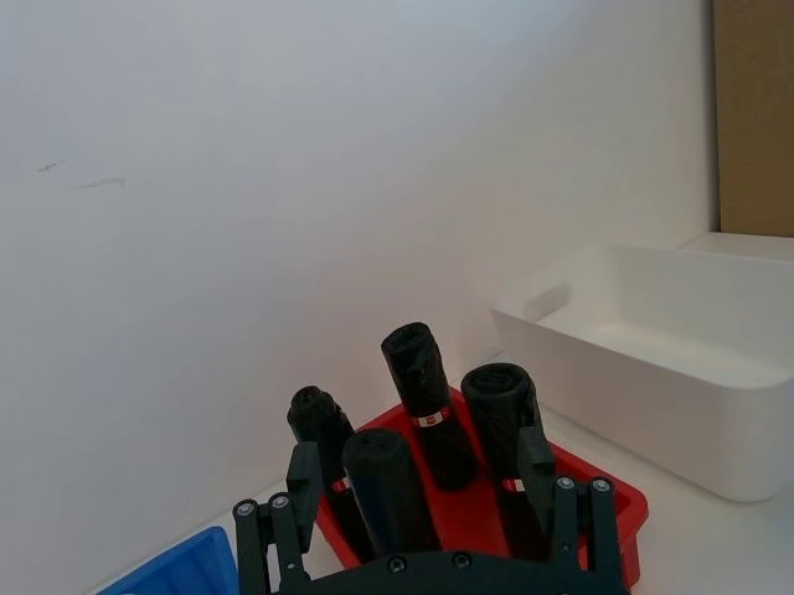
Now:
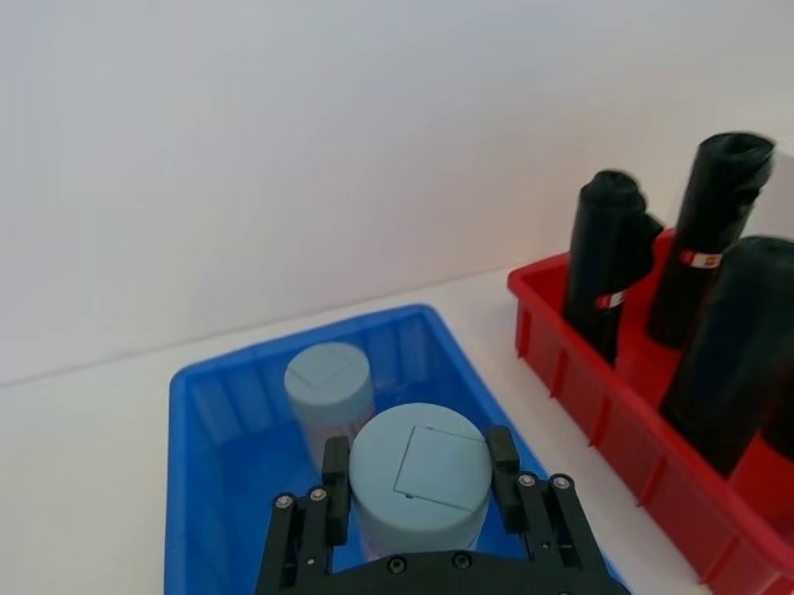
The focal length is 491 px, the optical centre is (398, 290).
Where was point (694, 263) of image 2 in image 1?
[421, 424]
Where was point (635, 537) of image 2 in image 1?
out of view
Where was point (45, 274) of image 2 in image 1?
out of view
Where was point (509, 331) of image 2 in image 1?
hidden
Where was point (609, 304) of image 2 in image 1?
[344, 486]
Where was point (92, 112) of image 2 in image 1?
out of view
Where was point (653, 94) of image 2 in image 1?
[396, 287]
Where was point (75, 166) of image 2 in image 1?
out of view
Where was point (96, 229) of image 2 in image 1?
out of view
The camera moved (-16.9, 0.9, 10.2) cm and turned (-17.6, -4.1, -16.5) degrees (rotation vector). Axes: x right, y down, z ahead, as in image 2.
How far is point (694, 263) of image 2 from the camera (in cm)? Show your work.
In image 1: (421, 424)
Lens distortion: small
Corrected for the turn = (421, 424) rotated by (17.6, 4.1, 16.5) degrees = (438, 278)
Disparity in x = 438 − 694 = -256 px
Pixels from centre = 438 − 398 = 40 px
Depth = (focal length × move right − pixels from centre × move ahead) / disparity = (491 × (-16.9) − 40 × 10.2) / (-256) = (-8297.9 − 408) / (-256) = -8705.9 / (-256) = 34.0 cm
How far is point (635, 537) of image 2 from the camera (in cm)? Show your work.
In image 1: out of view, so can't triangulate
Depth by eye ≈ 27.4 cm
